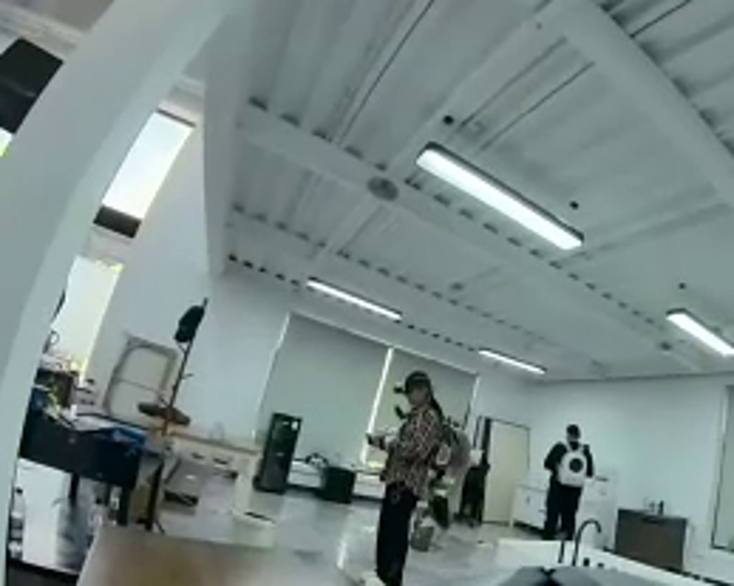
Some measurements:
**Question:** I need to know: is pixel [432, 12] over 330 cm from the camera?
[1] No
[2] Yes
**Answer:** 1

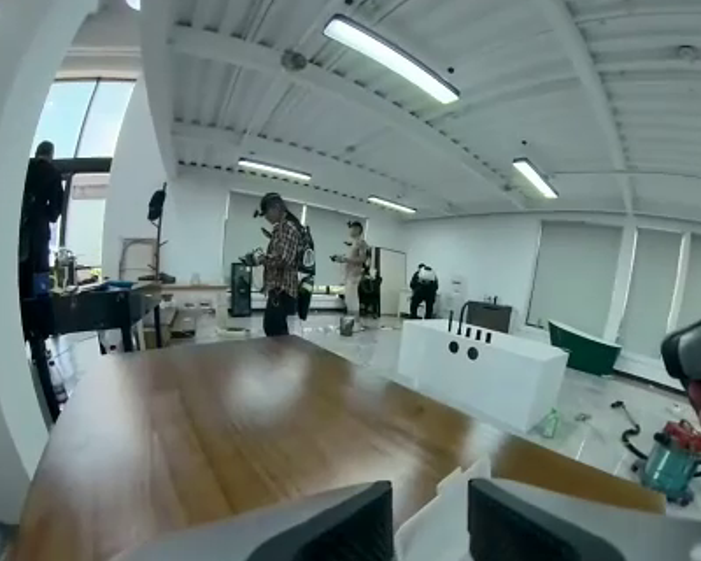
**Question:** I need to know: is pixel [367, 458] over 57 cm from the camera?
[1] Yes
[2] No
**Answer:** 2

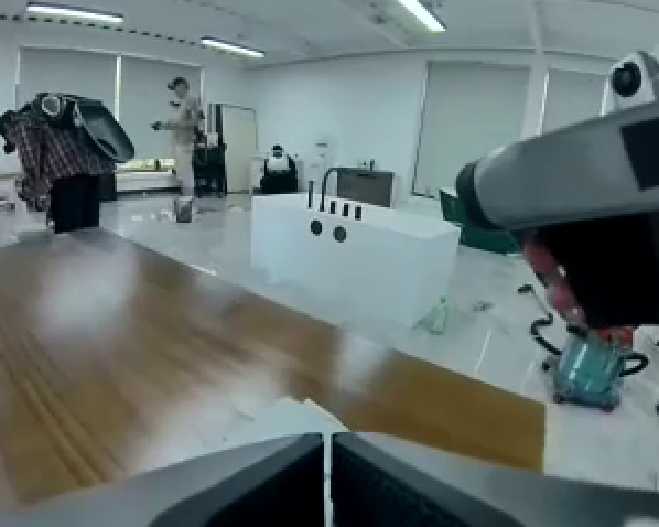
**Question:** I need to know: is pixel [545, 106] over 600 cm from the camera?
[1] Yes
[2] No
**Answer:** 2

